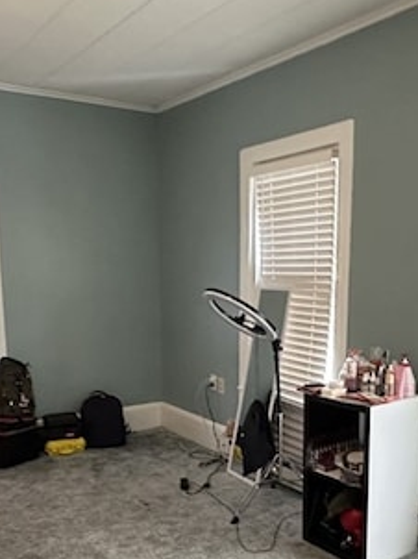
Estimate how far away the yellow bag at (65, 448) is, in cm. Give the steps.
Edge pixels: (45, 448), (85, 445)
Actual size ≈ 29.2 cm
Apparent size = √((85 − 45)² + (448 − 445)²) = 40 px
Focal length ≈ 580 px
Distance from the camera = focal length × actual size / apparent size = 580 × 29.2 / 40 = 423.4 cm
